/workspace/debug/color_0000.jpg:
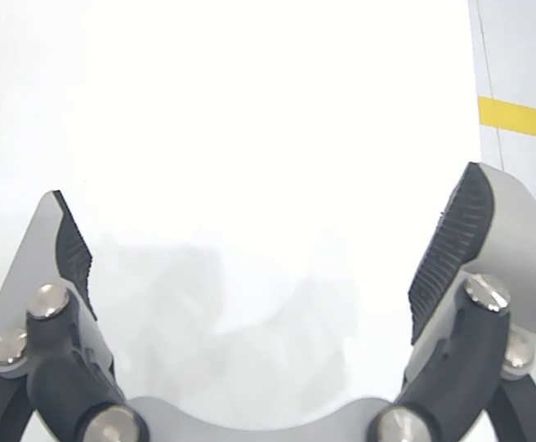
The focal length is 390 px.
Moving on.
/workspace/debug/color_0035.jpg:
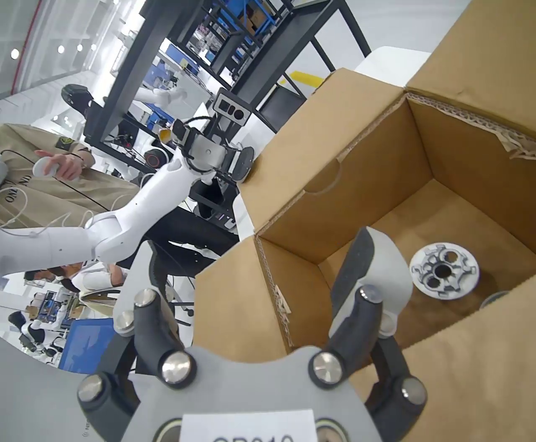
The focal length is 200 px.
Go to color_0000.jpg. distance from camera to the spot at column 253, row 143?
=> approximately 22.4 centimeters
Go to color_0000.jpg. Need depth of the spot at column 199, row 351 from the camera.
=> approximately 19.3 centimeters
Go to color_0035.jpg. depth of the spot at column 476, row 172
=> approximately 18.5 centimeters
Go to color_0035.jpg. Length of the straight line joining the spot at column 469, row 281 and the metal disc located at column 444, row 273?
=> approximately 2.1 centimeters
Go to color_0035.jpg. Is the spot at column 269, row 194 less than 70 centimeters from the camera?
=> yep
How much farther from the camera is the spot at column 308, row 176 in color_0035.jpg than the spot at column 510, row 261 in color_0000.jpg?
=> 16.6 centimeters
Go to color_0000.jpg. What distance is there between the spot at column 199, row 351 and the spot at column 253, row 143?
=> approximately 10.8 centimeters
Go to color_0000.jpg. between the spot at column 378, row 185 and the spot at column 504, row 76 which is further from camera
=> the spot at column 504, row 76
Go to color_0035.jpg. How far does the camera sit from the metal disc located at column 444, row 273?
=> approximately 20.0 centimeters
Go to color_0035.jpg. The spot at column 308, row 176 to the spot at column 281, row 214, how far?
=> approximately 5.8 centimeters
